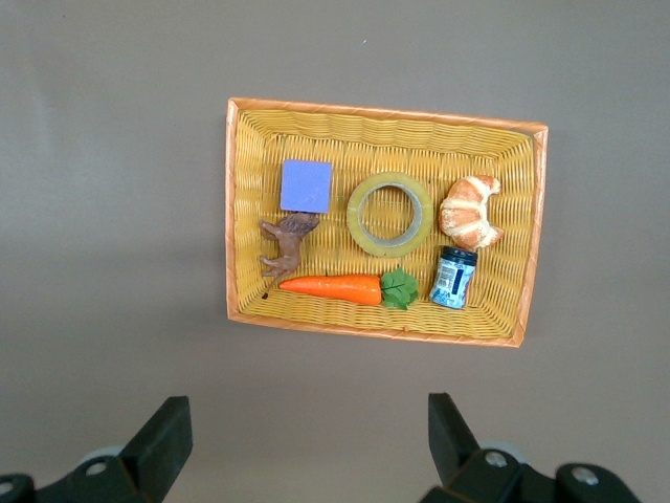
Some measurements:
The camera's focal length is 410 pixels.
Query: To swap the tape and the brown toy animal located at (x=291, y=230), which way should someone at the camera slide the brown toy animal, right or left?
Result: Right
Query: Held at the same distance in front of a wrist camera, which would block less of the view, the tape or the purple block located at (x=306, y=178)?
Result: The purple block
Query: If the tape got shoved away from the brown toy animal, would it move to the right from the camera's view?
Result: Yes
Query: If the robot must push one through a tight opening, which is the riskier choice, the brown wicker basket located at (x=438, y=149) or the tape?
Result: The brown wicker basket
